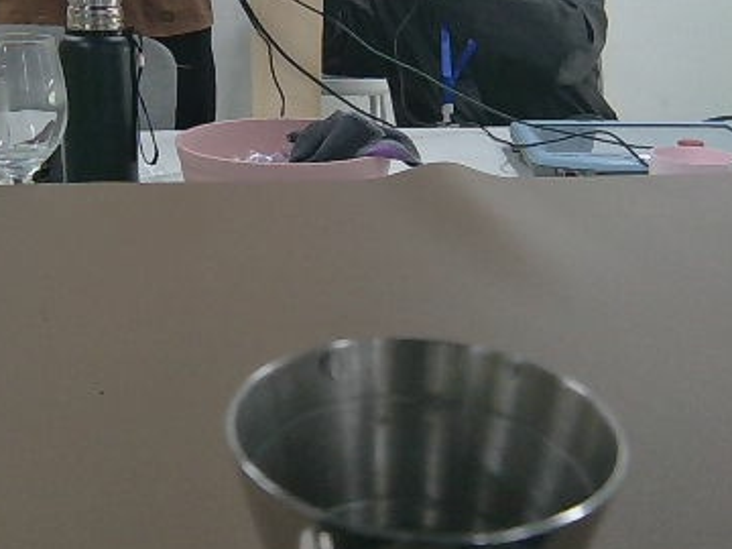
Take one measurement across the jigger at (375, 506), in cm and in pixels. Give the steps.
Physical size ≈ 3.9 cm
Edge pixels: (251, 506), (602, 506)
Apparent size = 602 - 251 = 351 px
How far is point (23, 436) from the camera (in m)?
0.335
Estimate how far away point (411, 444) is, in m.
0.135
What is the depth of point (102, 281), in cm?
48.3
